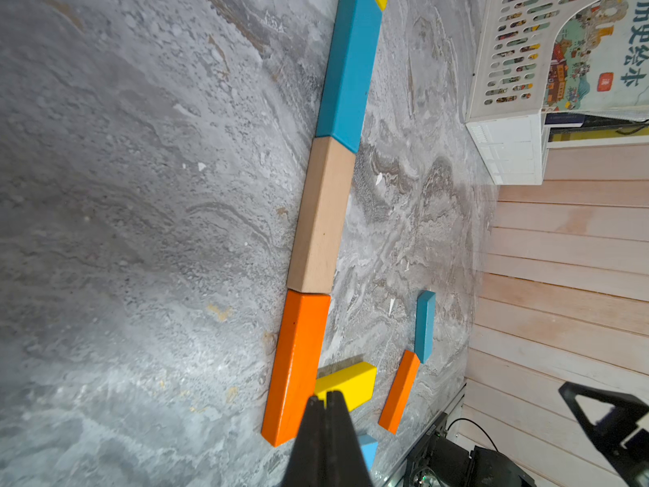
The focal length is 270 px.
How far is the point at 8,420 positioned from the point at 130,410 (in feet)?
0.12

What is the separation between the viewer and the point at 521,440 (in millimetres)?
653

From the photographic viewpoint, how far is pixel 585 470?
58.3 centimetres

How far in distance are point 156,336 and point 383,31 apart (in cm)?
24.8

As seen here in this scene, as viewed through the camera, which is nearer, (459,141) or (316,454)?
(316,454)

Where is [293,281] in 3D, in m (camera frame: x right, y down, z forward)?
(-0.020, 0.022, 0.168)

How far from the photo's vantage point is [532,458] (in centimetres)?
63.6

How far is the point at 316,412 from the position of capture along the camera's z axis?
0.08 m

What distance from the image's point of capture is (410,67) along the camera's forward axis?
0.26m

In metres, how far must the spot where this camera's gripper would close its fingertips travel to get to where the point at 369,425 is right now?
0.24

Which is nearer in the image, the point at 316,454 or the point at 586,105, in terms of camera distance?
the point at 316,454

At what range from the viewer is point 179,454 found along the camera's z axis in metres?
0.13

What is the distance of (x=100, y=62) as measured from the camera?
0.305ft

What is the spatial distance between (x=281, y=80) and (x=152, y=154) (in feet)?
0.26

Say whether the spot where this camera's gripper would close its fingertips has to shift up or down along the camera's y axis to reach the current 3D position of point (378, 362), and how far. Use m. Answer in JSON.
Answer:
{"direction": "down", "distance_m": 0.067}

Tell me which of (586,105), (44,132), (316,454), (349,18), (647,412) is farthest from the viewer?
(586,105)

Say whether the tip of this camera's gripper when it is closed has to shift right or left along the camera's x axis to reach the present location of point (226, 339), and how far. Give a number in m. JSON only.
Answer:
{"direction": "left", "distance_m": 0.052}

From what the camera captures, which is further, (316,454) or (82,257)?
(82,257)

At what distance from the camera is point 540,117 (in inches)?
14.21

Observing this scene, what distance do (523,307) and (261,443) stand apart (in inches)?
29.27

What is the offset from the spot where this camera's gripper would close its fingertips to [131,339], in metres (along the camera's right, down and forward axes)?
(-0.078, -0.016, 0.016)

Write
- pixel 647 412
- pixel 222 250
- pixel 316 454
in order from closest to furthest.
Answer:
pixel 316 454 → pixel 222 250 → pixel 647 412

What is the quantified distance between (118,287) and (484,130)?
1.573 ft

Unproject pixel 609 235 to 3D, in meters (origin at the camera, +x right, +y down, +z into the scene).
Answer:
(0.638, -0.015, 0.608)

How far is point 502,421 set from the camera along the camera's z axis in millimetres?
679

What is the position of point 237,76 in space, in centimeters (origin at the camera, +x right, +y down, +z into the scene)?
(-4.1, -7.4, 13.1)

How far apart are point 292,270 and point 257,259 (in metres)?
0.03
